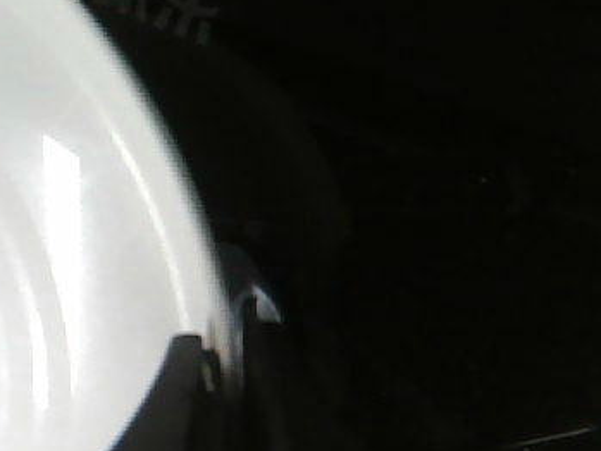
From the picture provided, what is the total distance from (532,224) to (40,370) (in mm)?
101

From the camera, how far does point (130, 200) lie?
124 millimetres

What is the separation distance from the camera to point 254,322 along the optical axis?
0.326 feet

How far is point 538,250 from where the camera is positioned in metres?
0.178

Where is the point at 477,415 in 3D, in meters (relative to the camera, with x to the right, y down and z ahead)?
(0.035, 0.038, 0.181)

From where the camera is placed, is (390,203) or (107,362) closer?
(107,362)

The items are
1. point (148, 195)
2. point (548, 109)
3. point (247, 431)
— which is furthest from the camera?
point (548, 109)

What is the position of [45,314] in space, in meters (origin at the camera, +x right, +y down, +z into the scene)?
(-0.040, 0.014, 0.130)

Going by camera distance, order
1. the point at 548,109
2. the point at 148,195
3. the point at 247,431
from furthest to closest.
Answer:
the point at 548,109, the point at 148,195, the point at 247,431

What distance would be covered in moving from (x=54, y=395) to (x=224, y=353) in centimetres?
4.1

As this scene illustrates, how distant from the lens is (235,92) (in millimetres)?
184

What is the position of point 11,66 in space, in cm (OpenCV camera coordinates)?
(-4.4, -2.4, 12.5)

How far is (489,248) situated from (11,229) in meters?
0.097

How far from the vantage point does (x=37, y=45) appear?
12.3 centimetres

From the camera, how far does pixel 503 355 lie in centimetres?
18.0

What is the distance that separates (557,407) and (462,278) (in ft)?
0.100

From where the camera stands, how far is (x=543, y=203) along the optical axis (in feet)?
0.582

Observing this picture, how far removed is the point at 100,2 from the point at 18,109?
0.070m

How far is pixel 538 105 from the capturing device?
0.177m

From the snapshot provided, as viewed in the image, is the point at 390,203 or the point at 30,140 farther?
the point at 390,203

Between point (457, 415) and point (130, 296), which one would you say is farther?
point (457, 415)

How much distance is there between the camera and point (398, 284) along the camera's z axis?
0.182 metres

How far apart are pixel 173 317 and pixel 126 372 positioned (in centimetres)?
1.2
